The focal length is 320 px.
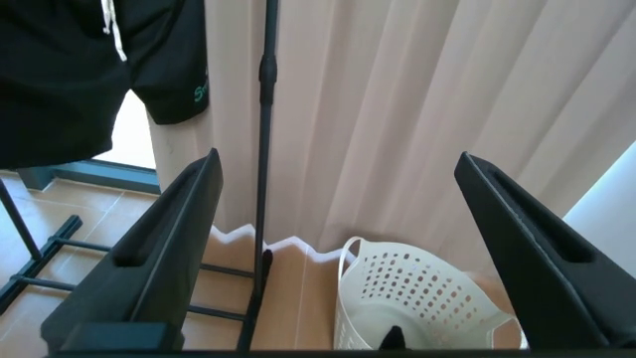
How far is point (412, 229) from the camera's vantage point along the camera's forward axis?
115.1 cm

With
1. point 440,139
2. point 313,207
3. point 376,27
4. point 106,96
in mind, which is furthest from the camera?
point 313,207

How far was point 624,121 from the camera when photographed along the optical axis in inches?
33.19

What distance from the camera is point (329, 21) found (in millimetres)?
747

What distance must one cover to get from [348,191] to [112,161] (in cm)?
103.5

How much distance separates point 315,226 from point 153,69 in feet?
2.427

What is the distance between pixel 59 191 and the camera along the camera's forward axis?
1267 millimetres

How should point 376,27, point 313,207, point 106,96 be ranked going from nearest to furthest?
point 106,96 → point 376,27 → point 313,207

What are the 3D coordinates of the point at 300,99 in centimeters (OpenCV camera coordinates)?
(-3.8, -21.2, 86.4)

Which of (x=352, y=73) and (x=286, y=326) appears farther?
(x=286, y=326)

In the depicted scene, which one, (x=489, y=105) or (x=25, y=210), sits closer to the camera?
(x=489, y=105)

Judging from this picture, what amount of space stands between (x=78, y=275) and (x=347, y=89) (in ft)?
3.392

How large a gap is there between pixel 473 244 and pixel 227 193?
921mm

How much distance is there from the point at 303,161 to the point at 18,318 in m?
0.942

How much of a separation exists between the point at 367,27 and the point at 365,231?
693 millimetres

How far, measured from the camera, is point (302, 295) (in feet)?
3.632

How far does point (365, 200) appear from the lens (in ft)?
3.571

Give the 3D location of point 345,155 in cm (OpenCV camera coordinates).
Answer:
(9.1, -6.9, 96.3)

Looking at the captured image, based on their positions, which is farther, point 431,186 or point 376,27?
point 431,186

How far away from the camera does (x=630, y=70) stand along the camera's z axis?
76.2 cm

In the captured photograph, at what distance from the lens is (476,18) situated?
2.328 ft

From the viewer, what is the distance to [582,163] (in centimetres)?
93.8

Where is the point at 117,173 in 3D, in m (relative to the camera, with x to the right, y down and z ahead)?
(-0.828, -0.021, 1.334)
